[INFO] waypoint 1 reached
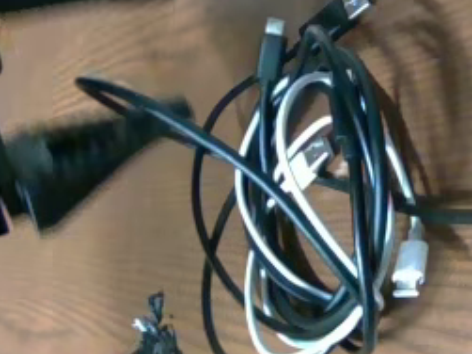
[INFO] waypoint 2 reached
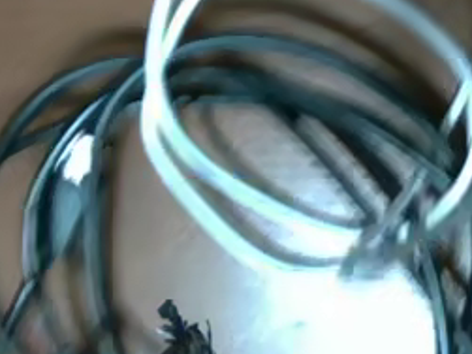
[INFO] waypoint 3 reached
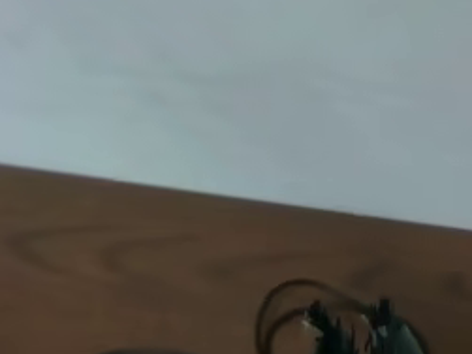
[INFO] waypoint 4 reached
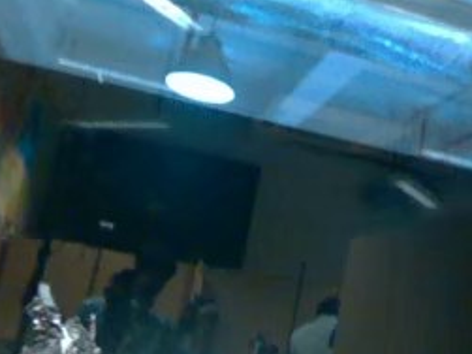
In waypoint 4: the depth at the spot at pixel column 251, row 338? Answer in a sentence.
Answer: It's 1.501m away.
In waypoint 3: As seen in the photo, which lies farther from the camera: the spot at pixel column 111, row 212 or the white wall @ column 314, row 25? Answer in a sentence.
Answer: The spot at pixel column 111, row 212 is further.
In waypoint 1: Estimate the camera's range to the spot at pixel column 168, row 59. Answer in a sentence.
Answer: The spot at pixel column 168, row 59 sits about 0.423m away.
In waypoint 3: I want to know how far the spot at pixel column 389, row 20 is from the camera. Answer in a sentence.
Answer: The spot at pixel column 389, row 20 sits about 0.515m away.
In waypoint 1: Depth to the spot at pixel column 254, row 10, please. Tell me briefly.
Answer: Estimated at 0.333m.
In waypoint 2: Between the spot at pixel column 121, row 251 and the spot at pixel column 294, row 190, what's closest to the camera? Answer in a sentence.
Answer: That would be the spot at pixel column 294, row 190.
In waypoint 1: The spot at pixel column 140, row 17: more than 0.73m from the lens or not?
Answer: nope
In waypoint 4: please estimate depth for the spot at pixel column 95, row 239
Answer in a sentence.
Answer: The spot at pixel column 95, row 239 sits about 1.521m away.
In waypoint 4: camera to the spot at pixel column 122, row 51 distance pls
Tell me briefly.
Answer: Roughly 1.663m.
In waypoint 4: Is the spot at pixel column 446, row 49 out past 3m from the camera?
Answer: nope
